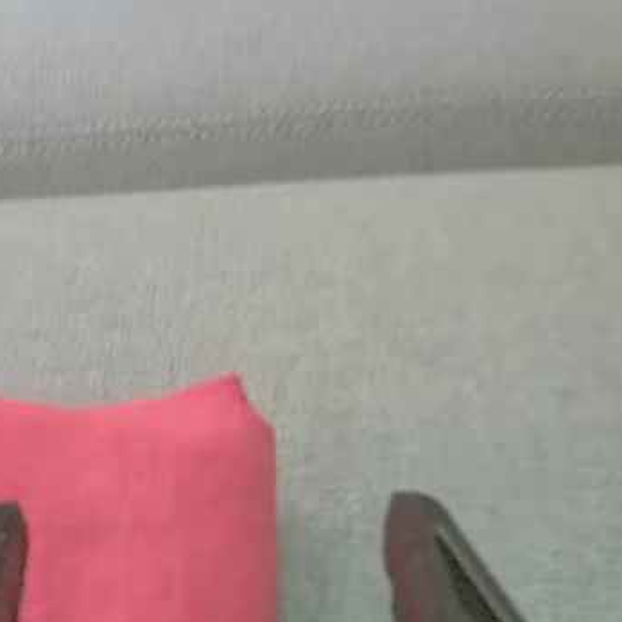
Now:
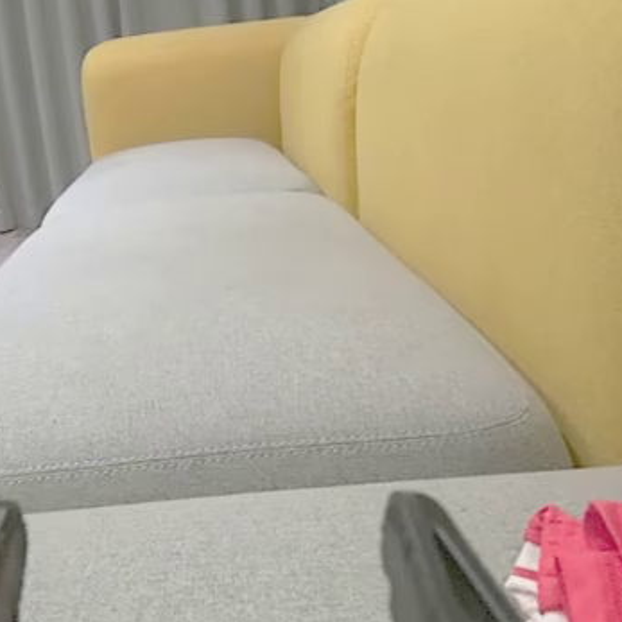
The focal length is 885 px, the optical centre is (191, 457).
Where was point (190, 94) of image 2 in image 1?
out of view
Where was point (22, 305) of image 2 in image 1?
out of view
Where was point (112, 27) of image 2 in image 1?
out of view
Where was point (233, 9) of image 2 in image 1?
out of view
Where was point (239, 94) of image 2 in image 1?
out of view
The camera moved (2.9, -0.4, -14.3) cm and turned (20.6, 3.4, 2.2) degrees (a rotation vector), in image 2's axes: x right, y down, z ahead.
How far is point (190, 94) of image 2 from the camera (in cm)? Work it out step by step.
Same point in image 1: out of view, so can't triangulate
Depth ≈ 268.1 cm
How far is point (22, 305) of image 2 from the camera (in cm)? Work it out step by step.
Same point in image 1: out of view, so can't triangulate
Depth ≈ 91.0 cm
